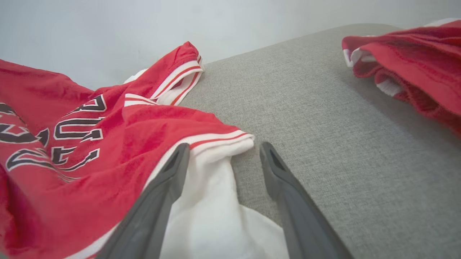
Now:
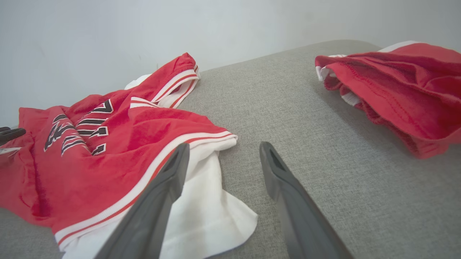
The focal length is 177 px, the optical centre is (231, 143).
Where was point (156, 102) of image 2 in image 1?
[155, 99]
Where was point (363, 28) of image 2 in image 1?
[380, 11]
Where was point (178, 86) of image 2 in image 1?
[179, 80]
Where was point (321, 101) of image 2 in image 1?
[352, 92]
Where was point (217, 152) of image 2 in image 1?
[229, 158]
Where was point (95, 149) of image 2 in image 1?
[88, 156]
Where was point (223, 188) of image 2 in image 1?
[240, 204]
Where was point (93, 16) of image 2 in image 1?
[88, 9]
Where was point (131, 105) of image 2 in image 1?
[126, 104]
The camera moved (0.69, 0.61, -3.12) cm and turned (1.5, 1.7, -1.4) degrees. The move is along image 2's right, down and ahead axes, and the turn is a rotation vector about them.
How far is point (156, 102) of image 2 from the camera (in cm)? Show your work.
In image 1: (155, 99)
Lens distortion: small
Without the rotation = (155, 99) rotated by (-1.5, -1.7, 1.4) degrees = (150, 101)
Disparity in x = 150 - 156 = -6 px, too small to triangulate
Depth by eye ~ 25.0 cm
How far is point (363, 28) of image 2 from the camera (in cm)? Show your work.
In image 1: (380, 11)
Lens distortion: too large to triangulate
Depth by eye ~ 49.6 cm
